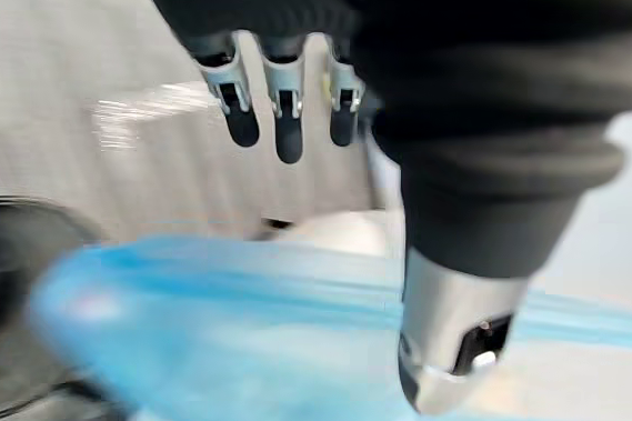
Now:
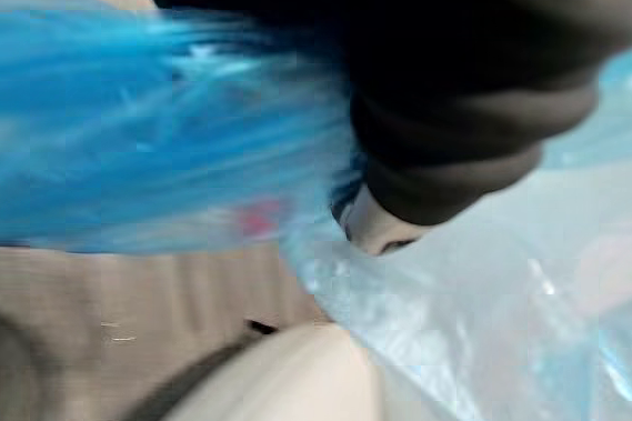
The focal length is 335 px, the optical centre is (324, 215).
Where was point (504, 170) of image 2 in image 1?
on the gripper
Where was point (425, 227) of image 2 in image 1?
on the gripper
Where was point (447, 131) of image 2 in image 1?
on the gripper
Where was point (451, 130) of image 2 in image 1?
on the gripper
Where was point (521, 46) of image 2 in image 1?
on the gripper
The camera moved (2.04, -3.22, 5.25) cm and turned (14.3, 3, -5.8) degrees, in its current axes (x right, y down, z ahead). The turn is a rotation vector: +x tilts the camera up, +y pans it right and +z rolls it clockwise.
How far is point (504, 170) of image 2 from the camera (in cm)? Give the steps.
In image 1: it moves with the camera, so can't triangulate
Depth by eye ≈ 6.2 cm
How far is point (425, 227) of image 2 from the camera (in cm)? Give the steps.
In image 1: it moves with the camera, so can't triangulate
Depth by eye ≈ 8.0 cm
